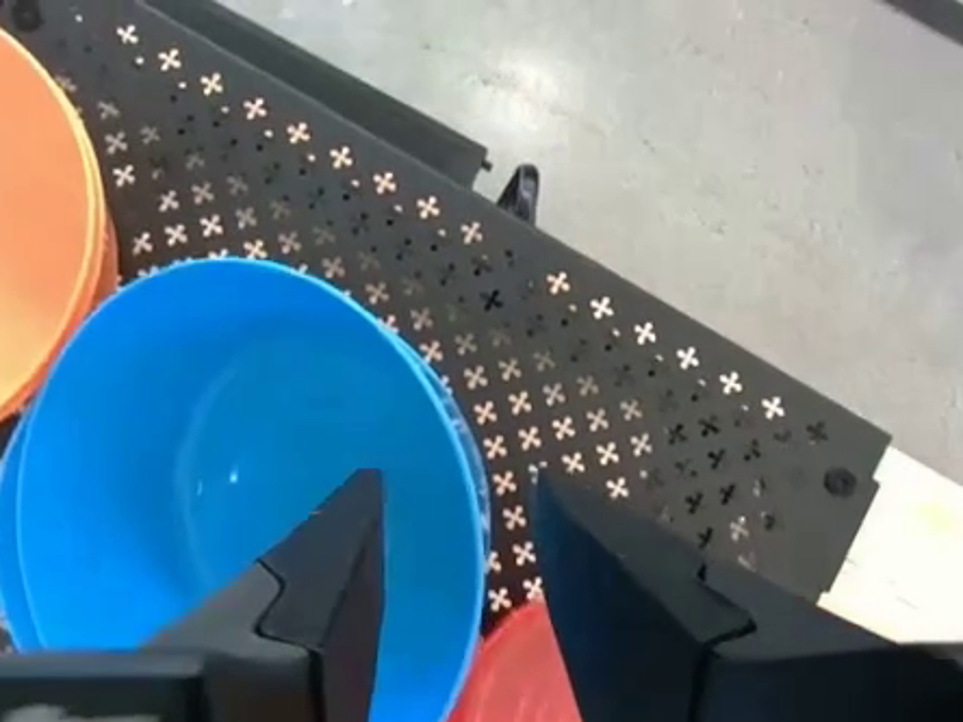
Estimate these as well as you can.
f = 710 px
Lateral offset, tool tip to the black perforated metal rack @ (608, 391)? 52 mm right
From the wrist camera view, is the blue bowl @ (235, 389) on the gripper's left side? yes
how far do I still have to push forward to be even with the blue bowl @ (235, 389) 82 mm
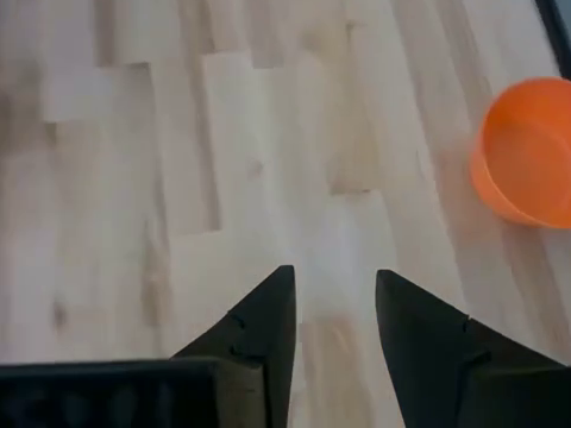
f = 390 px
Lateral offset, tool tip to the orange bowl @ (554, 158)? 200 mm right
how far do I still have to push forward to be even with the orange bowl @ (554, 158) 226 mm
